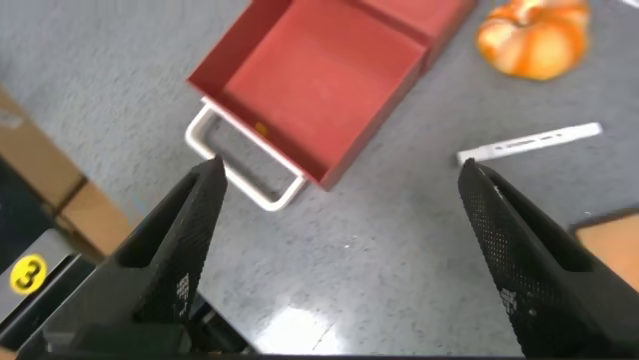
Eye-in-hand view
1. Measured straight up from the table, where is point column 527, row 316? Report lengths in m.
Roughly 0.261 metres.
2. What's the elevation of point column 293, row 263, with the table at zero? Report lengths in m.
Roughly 0.000 metres.
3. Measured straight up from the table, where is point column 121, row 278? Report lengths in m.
Roughly 0.291 metres.
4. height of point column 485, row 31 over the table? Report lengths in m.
Roughly 0.022 metres.
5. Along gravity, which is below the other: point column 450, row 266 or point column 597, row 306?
Point column 450, row 266.
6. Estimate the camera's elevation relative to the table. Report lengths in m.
Roughly 0.359 metres.
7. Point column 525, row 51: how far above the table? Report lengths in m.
Roughly 0.036 metres.
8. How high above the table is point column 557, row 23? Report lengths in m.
Roughly 0.046 metres.
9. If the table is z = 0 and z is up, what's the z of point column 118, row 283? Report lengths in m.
Roughly 0.292 metres.
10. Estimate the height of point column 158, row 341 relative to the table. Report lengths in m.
Roughly 0.298 metres.
